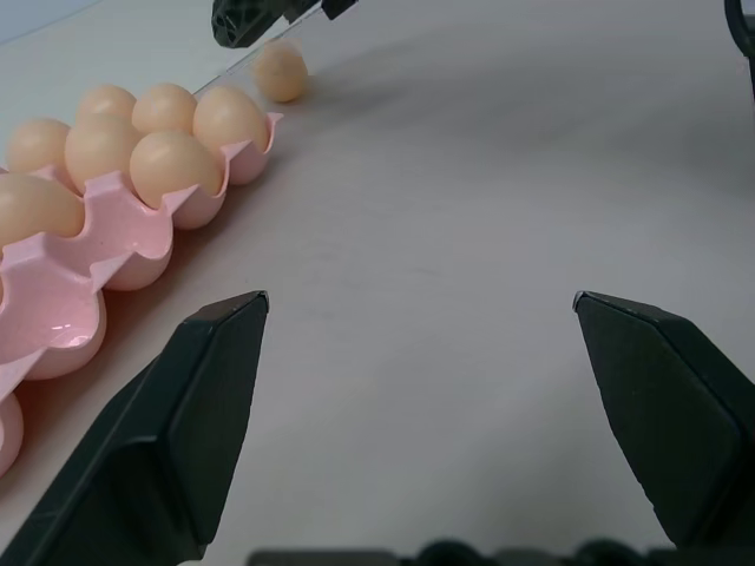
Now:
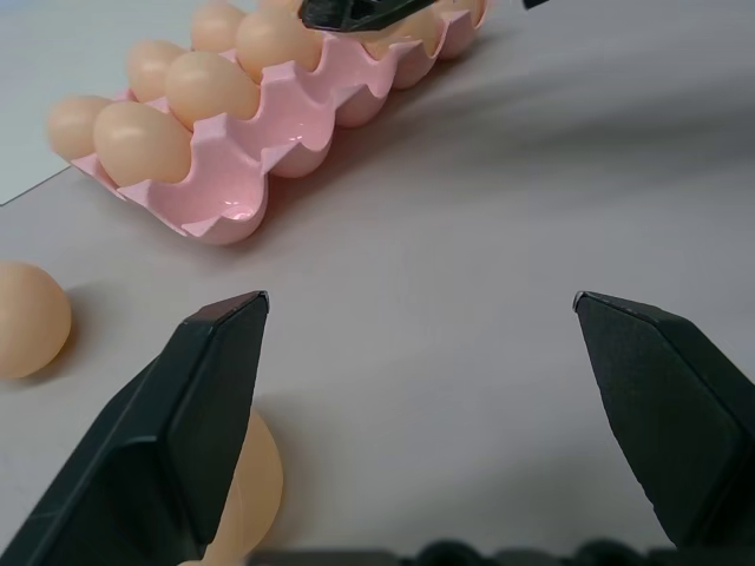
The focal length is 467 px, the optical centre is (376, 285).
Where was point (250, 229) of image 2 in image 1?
[7, 462]
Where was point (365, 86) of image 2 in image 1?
[136, 252]
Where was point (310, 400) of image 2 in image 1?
out of view
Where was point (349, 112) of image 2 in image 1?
[127, 279]
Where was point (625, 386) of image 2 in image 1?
on the gripper
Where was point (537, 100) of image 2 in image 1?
[337, 222]
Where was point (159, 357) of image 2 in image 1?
on the gripper
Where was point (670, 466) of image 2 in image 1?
on the gripper
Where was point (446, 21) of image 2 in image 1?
[227, 156]
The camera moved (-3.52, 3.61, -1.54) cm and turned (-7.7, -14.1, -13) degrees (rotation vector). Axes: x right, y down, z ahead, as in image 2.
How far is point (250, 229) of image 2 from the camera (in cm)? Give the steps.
Match in image 1: (7, 462)
Lens distortion: small
Without the rotation = (7, 462) rotated by (7.7, 14.1, 13) degrees = (155, 314)
Shift in x = 155 - 250 = -95 px
Pixels from centre = 155 - 376 = -221 px
Depth = (focal length * move right - pixels from centre * move ahead) / shift = (467 * (-3.52) - (-221) * (-1.54)) / (-95) = (-1643.84 - 340.34) / (-95) = -1984.18 / (-95) = 20.9 cm
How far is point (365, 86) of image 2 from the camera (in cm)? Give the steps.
Match in image 1: (136, 252)
Lens distortion: small
Without the rotation = (136, 252) rotated by (7.7, 14.1, 13) degrees = (282, 156)
Shift in x = 282 - 365 = -83 px
Pixels from centre = 282 - 376 = -94 px
Depth = (focal length * move right - pixels from centre * move ahead) / shift = (467 * (-3.52) - (-94) * (-1.54)) / (-83) = (-1643.84 - 144.76) / (-83) = -1788.6 / (-83) = 21.5 cm
